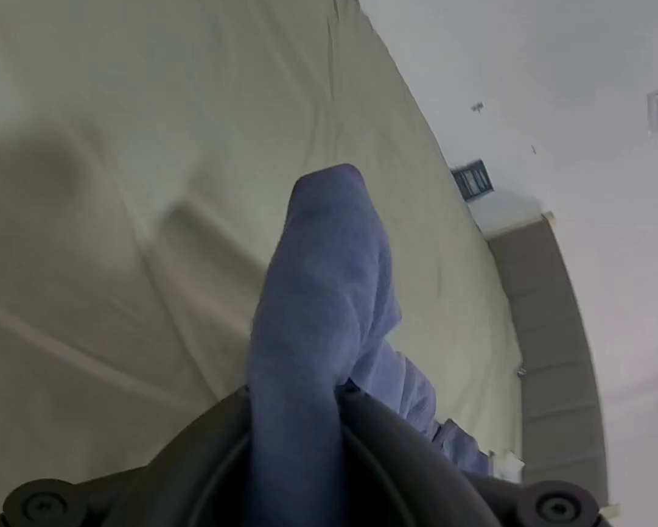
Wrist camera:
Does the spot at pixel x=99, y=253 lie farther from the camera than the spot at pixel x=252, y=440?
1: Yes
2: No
1
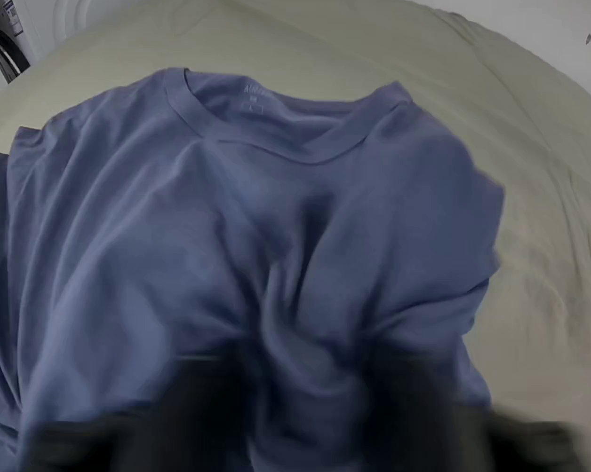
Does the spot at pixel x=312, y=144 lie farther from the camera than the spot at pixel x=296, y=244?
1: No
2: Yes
2
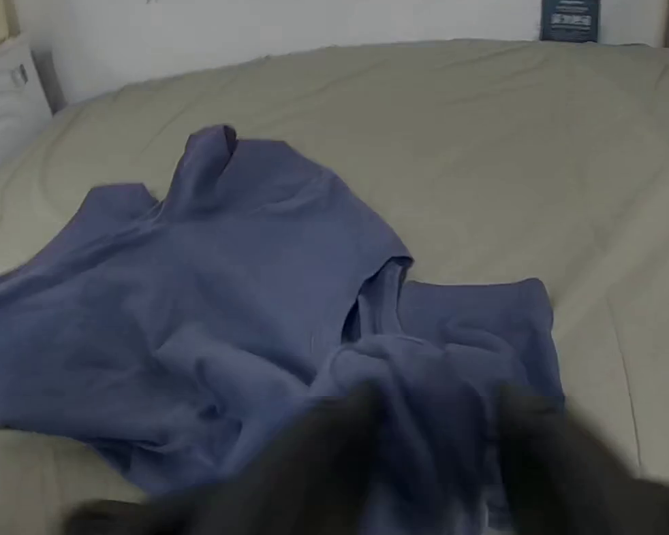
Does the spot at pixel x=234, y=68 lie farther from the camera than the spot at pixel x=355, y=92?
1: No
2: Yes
2
